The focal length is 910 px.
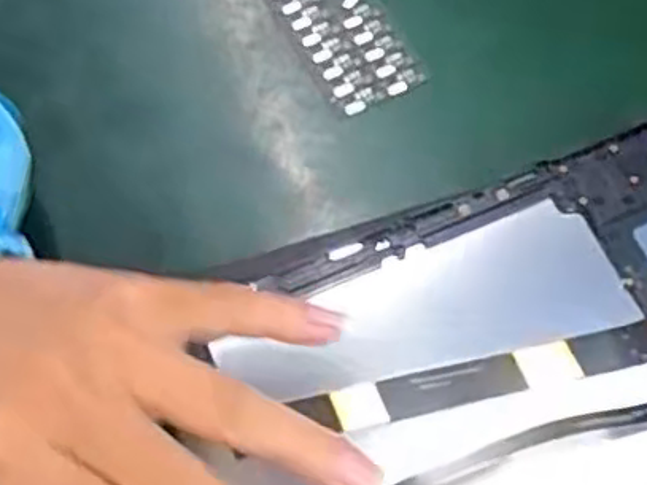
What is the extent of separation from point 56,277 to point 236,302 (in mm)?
53

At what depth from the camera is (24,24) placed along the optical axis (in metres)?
0.399

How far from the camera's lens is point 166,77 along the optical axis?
0.389 meters

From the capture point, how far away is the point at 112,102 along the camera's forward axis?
38.3 cm

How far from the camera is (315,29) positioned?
0.391m

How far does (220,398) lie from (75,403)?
0.037 meters

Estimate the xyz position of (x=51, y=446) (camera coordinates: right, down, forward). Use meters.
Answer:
(-0.066, 0.050, 0.236)

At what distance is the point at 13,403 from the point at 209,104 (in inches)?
7.07

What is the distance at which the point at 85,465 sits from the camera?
24.1 centimetres

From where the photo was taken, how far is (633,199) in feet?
1.028

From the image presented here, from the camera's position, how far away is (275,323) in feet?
0.878

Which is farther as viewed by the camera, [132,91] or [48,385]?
[132,91]

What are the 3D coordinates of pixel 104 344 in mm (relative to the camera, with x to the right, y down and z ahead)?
(-57, 27, 251)

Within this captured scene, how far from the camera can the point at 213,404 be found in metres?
0.254

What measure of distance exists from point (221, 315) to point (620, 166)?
152 mm

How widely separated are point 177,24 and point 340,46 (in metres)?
0.071

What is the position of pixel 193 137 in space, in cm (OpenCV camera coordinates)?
(-5.2, -4.3, 37.9)

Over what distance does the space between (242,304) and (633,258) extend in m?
0.138

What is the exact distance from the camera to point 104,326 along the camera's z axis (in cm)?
25.6
